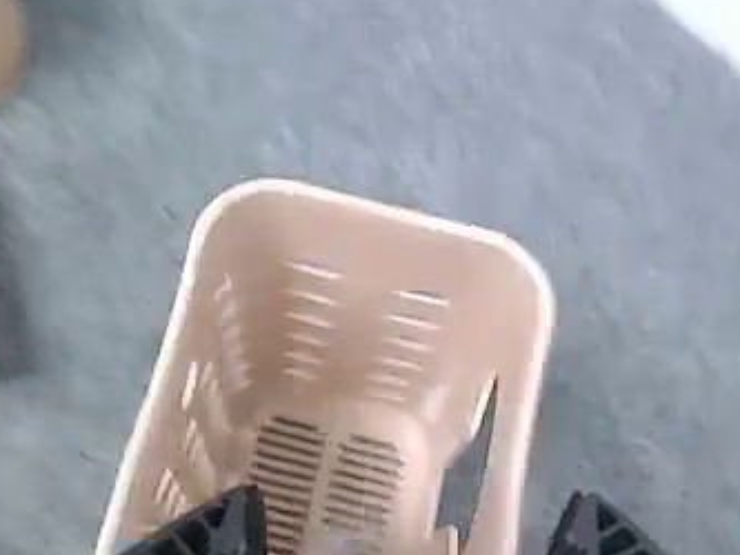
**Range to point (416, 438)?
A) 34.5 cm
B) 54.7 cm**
A) 34.5 cm

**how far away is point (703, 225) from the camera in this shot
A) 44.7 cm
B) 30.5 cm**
A) 44.7 cm

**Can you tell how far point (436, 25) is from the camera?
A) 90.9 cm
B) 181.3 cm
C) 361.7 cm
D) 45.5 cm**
D) 45.5 cm

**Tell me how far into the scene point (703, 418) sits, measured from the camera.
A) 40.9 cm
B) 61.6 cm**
A) 40.9 cm

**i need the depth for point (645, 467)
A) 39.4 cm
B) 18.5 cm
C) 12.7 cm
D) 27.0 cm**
A) 39.4 cm

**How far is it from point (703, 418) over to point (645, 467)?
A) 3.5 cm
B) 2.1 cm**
A) 3.5 cm

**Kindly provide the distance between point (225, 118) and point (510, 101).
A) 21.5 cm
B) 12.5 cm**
B) 12.5 cm

